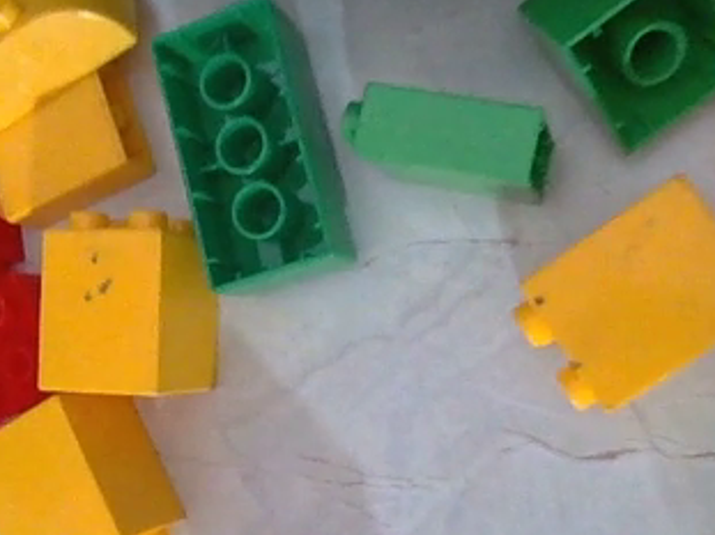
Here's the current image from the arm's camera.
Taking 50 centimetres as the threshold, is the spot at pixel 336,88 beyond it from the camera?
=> No
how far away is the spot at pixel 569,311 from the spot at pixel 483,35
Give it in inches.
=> That's roughly 3.1 inches.
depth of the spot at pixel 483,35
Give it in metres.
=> It's roughly 0.221 metres from the lens.
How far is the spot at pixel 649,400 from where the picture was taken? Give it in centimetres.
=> It's 20.3 centimetres away.
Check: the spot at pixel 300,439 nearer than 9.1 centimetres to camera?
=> No
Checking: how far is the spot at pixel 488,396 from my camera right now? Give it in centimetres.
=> Maybe 21.3 centimetres.
